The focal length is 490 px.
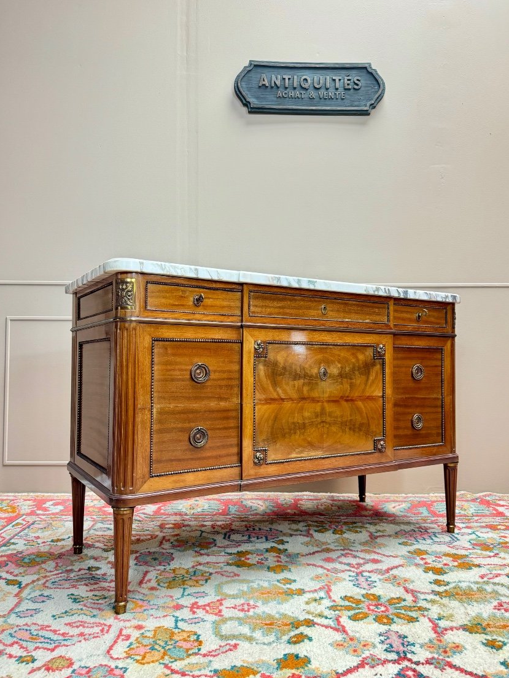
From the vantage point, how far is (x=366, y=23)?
117 inches

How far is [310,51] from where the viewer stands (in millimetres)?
2949

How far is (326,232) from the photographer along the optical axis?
296 centimetres

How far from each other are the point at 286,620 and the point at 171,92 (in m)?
2.82

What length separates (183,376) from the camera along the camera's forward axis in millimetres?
1599

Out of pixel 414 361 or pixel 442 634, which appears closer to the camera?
pixel 442 634

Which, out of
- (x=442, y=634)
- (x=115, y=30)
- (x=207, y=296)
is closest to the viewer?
(x=442, y=634)

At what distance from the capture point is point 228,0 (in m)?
2.95

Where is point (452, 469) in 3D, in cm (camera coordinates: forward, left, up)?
(225, -92, -61)

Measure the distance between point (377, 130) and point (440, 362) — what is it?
155cm

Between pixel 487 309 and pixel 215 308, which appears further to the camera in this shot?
pixel 487 309

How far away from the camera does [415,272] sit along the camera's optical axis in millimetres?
2972

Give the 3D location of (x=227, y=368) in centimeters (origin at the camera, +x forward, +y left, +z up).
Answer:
(170, 9, -10)

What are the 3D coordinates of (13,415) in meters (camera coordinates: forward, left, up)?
(2.84, 1.41, -0.45)

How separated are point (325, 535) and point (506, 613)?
0.84 metres

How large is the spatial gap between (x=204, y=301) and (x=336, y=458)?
2.75ft

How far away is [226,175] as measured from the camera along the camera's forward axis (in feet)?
9.66

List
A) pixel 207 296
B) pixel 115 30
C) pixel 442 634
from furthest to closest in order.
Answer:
1. pixel 115 30
2. pixel 207 296
3. pixel 442 634

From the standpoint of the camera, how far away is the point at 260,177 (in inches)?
116

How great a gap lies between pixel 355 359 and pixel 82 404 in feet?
3.60

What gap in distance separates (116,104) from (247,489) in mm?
2418

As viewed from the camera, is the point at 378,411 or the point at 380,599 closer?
the point at 380,599

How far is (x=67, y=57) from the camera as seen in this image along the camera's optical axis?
294 centimetres
